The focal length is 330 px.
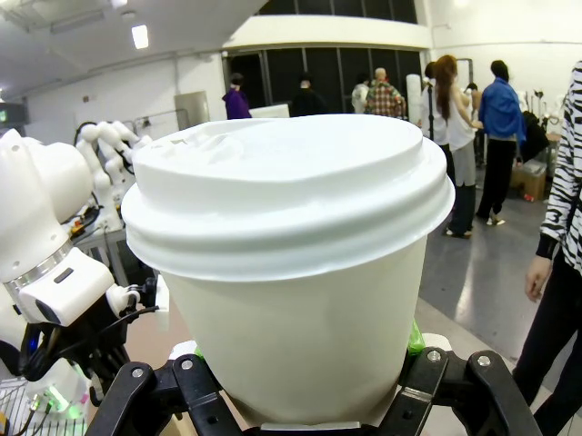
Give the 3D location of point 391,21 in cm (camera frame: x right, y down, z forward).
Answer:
(222.1, -451.6, 612.9)

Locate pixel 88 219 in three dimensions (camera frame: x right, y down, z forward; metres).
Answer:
(-1.526, -0.043, 2.173)

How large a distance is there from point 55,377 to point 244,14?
4.51 metres

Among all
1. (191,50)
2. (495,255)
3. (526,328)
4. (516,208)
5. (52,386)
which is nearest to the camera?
(52,386)

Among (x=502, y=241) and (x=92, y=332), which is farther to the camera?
(x=502, y=241)

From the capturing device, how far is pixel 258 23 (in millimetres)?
5570

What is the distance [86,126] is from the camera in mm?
1812

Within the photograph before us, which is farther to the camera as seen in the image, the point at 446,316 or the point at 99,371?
the point at 446,316

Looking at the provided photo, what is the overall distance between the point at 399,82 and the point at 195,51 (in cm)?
443.2

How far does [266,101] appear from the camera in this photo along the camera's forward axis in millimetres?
6238

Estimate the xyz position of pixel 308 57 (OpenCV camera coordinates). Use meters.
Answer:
(0.352, -3.360, 6.057)

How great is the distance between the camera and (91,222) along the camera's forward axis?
210.9 cm

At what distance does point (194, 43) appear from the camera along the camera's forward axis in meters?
4.91

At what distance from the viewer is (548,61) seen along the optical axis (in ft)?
11.95

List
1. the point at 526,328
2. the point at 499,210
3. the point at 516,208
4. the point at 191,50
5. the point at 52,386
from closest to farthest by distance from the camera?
the point at 52,386 < the point at 526,328 < the point at 499,210 < the point at 516,208 < the point at 191,50

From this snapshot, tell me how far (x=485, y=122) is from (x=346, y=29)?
176.15 inches

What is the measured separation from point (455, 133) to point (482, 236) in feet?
3.64

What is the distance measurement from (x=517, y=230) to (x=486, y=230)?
374 mm

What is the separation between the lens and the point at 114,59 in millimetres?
4628

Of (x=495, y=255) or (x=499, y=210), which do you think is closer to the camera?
(x=495, y=255)

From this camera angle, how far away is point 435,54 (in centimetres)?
614.7

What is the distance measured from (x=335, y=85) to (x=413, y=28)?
249.2 cm

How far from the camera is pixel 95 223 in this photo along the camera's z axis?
198.6 cm
